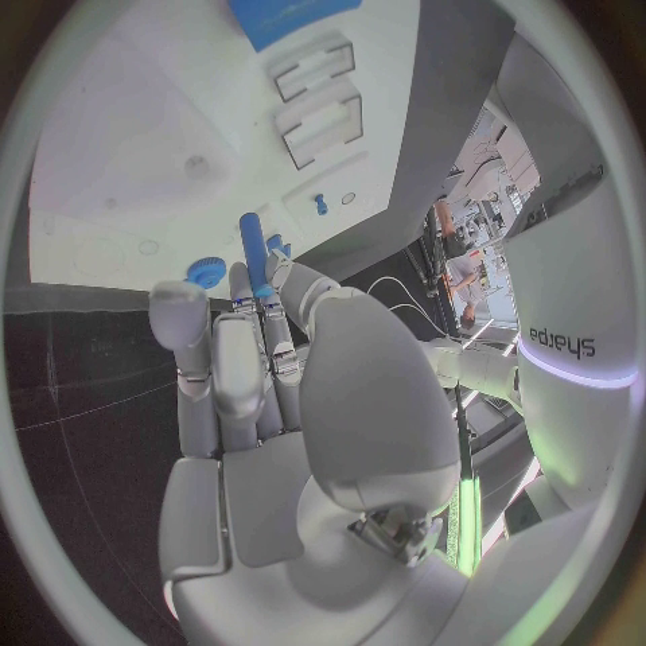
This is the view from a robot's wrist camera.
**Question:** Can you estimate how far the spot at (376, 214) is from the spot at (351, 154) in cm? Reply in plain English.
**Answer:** The spot at (351, 154) and the spot at (376, 214) are 18.0 cm apart.

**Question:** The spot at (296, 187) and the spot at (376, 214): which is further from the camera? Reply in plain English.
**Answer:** Checking the spot at (296, 187) against the spot at (376, 214), the farther from the camera turns out to be the spot at (376, 214).

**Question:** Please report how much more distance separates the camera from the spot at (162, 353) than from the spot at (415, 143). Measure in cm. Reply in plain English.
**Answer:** The depth of the spot at (162, 353) minus the depth of the spot at (415, 143) comes out to 41.2 cm.

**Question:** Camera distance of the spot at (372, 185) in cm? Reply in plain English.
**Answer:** In camera coordinates, the spot at (372, 185) has a depth of 23.1 cm.

